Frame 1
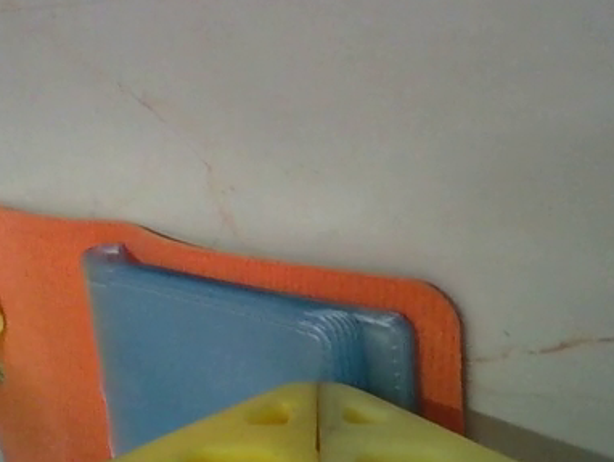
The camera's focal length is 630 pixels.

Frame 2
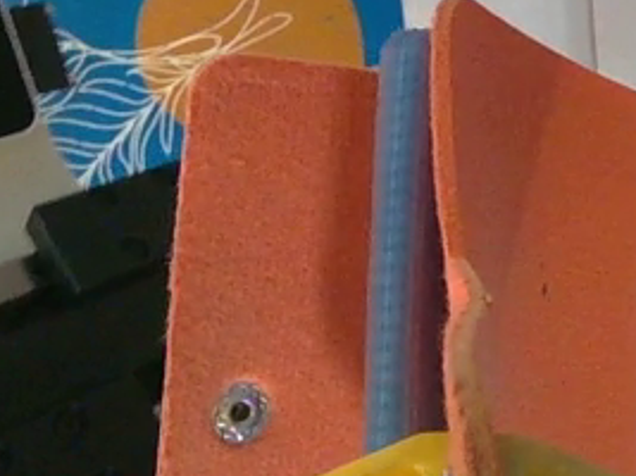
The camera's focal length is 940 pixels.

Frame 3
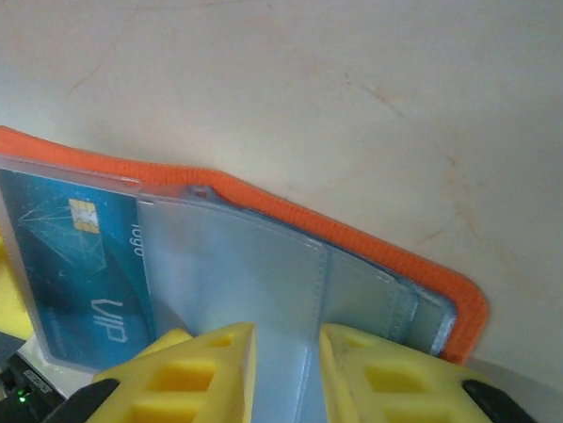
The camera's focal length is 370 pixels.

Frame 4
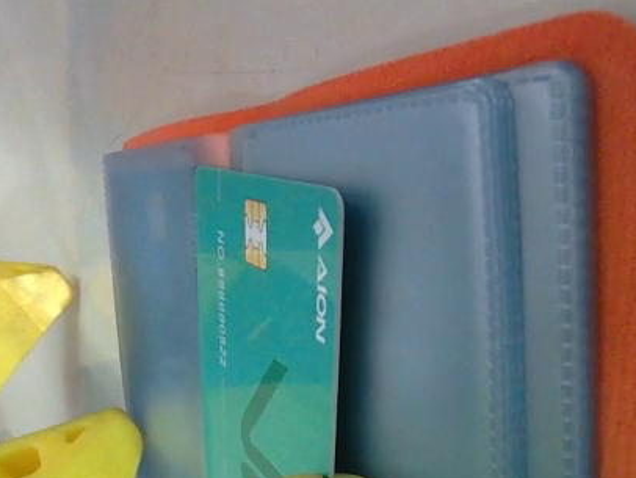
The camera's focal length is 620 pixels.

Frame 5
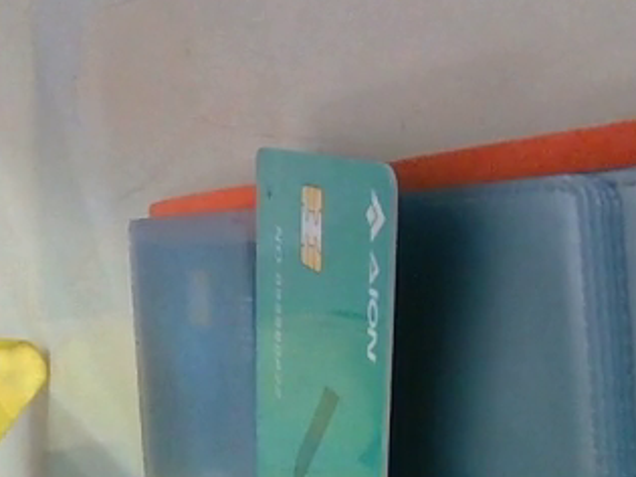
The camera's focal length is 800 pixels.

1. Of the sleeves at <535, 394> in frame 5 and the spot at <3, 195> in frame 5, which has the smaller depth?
It looks like the sleeves at <535, 394> in frame 5 is nearer.
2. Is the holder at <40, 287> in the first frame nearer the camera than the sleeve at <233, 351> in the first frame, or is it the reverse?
The sleeve is closer.
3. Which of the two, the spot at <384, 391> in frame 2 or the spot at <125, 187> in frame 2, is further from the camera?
The spot at <125, 187> in frame 2, by depth.
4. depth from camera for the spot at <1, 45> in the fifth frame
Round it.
About 12 inches from the camera.
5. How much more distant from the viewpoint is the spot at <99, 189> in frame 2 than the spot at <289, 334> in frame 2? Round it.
4 inches behind.
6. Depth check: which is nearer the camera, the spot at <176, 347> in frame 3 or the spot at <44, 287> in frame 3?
It's the spot at <176, 347> in frame 3.
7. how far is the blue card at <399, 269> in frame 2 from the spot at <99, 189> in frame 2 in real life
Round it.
Close to 5 inches.
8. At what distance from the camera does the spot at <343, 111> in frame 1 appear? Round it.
It's 4 inches away.
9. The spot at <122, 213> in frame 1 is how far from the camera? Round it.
5 inches, roughly.
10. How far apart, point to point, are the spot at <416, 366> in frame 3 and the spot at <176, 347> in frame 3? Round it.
Around 2 inches.
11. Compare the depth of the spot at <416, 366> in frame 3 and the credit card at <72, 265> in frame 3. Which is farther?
My answer is the credit card at <72, 265> in frame 3.
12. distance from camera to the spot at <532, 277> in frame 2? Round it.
Estimated at 5 inches.
